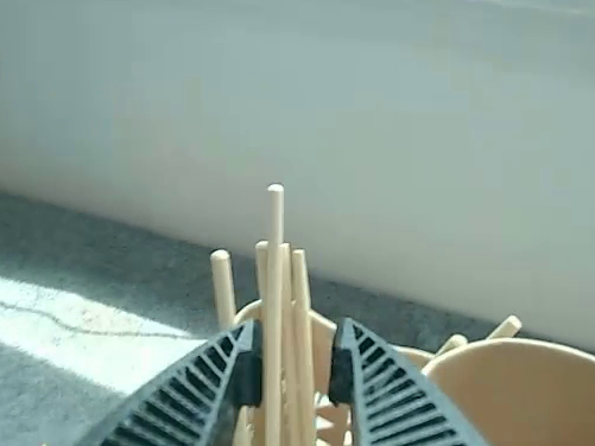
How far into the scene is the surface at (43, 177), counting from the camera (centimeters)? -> 54.5
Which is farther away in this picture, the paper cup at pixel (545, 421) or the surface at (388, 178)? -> surface at (388, 178)
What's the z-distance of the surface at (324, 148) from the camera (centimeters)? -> 41.0
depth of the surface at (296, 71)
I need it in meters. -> 0.384
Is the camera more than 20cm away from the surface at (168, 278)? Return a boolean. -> True
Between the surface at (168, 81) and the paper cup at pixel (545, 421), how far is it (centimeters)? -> 36.5
